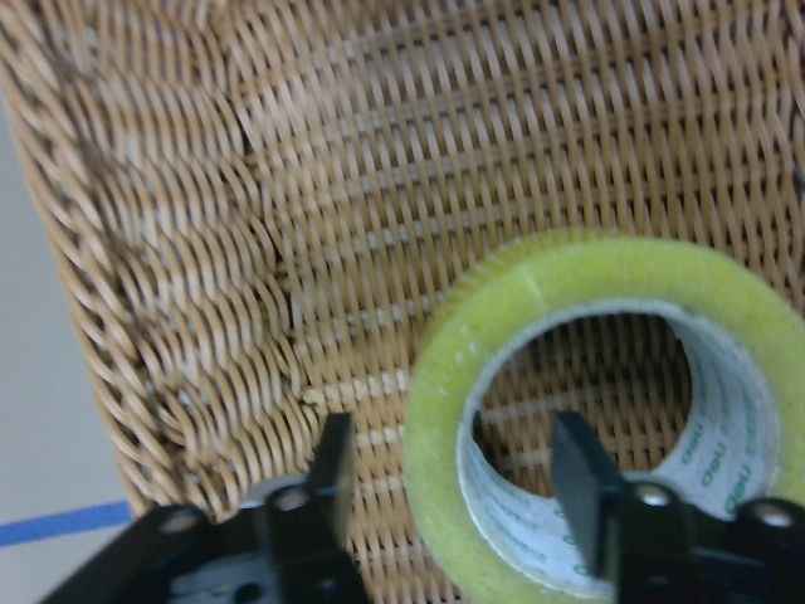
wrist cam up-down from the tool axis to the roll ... down 31 mm
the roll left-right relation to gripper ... right
